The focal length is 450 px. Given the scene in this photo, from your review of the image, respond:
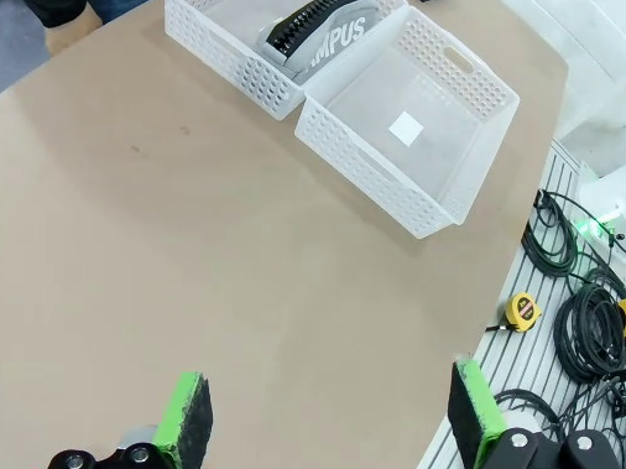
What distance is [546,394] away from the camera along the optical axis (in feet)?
2.23

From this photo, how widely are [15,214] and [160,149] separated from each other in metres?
0.16

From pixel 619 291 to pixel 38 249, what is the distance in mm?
1082

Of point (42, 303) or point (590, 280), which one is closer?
point (42, 303)

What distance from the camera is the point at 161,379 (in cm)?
36.0

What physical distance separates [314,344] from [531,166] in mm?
468

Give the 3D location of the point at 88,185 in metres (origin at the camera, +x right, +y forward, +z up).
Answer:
(-0.220, 0.399, 0.048)

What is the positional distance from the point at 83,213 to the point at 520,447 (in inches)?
15.93

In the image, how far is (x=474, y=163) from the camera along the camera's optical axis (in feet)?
1.77

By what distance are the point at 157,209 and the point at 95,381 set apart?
0.568ft

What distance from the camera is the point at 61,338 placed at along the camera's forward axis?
0.34m

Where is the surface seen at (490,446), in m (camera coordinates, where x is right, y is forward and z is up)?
(0.047, 0.102, -0.055)

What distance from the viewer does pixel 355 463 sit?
1.278 ft

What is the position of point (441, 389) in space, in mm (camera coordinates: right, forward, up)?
(139, 451, -167)

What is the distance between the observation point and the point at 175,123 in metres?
0.46

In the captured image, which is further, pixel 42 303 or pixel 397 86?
pixel 397 86

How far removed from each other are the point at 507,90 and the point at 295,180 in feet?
1.15

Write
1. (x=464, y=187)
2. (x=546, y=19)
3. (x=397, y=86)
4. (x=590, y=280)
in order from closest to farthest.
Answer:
(x=464, y=187)
(x=397, y=86)
(x=590, y=280)
(x=546, y=19)

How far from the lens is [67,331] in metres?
0.34

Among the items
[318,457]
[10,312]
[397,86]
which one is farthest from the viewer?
[397,86]

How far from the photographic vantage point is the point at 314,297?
440 mm

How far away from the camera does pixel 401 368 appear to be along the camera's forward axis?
44.4 cm

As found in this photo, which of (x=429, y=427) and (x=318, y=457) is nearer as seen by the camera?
(x=318, y=457)
